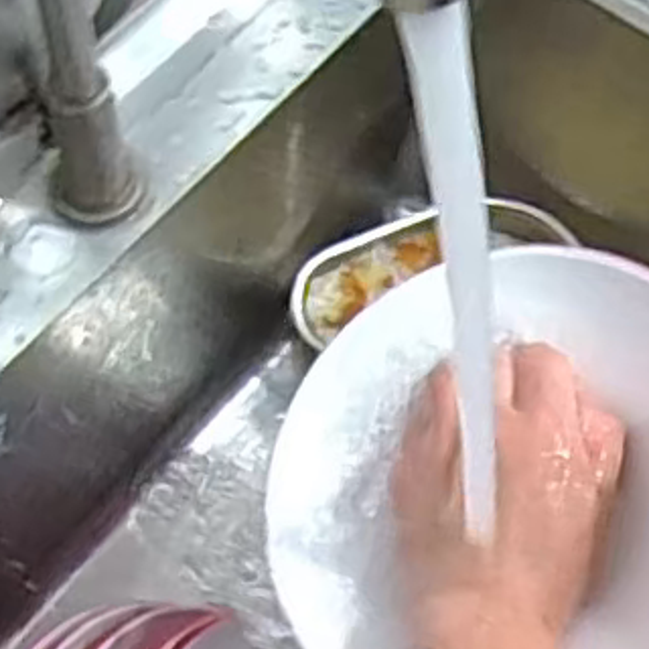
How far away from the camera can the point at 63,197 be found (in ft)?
1.670

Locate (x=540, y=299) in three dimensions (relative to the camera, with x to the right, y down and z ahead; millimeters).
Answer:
(89, -10, 496)

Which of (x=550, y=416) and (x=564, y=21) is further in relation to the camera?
(x=564, y=21)

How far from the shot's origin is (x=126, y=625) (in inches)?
22.03

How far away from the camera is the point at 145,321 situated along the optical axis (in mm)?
737

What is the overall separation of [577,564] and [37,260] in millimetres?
256

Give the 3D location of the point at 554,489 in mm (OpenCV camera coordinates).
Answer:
(89, 64, 459)

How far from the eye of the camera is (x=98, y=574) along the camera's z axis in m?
0.679

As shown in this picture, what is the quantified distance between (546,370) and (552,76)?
0.229 m

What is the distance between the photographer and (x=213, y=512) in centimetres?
70.9

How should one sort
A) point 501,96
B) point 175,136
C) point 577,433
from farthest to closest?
point 501,96 → point 175,136 → point 577,433

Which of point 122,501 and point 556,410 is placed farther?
point 122,501

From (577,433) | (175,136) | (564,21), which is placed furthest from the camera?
(564,21)

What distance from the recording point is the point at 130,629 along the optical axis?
558mm

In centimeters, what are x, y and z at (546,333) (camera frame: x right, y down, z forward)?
(9.2, 0.4, 49.9)

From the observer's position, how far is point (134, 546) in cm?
69.1

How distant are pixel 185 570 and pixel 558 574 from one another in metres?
0.303

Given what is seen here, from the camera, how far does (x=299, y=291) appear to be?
28.33 inches

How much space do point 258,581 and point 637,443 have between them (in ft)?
0.538

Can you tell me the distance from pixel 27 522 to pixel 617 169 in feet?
1.287

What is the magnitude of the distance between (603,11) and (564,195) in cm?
14.7

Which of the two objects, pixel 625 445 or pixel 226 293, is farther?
pixel 226 293

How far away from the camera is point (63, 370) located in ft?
2.343
